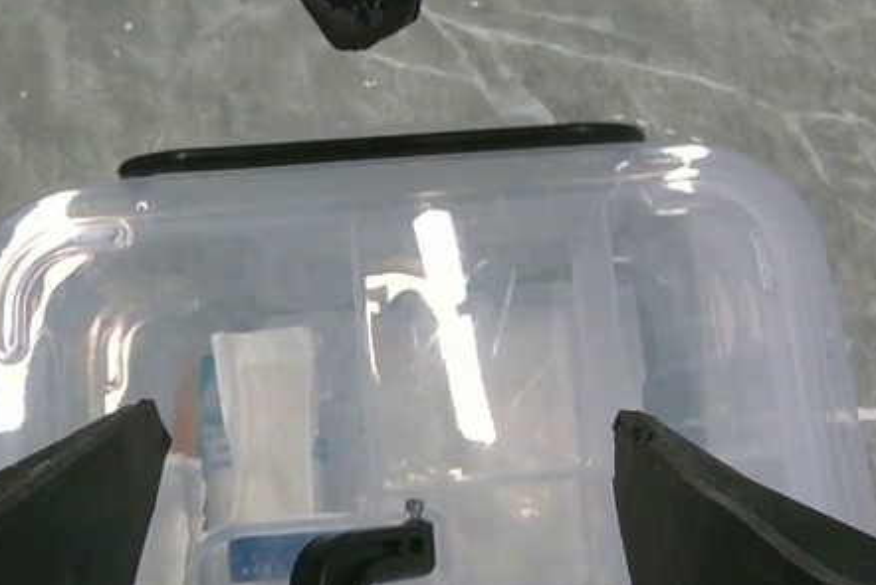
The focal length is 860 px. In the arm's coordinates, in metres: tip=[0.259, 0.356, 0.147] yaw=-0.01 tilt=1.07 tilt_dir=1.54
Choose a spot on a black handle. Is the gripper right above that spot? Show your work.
Black handle: pixel (359, 560)
Where the gripper would land: (381, 436)
Offset right in the image ≈ -0.003 m
Offset up in the image ≈ -0.021 m
Image right, in the arm's axes = (cos(yaw), sin(yaw)) = (cos(-0.01), sin(-0.01)) = (1.000, -0.010)
Image up, in the arm's axes = (-sin(yaw), cos(yaw)) = (0.010, 1.000)
Move = offset right × image right + offset up × image up = -0.003 × (1.000, -0.010) + (-0.021) × (0.010, 1.000) = (-0.003, -0.021) m
Goal = tip + move = (0.259, 0.356) + (-0.003, -0.021) = (0.256, 0.335) m
Length of the move = √((-0.003)² + (-0.021)²) = 0.021 m
Lined up (within 0.02 m)? 0.021 ≥ 0.02, so no
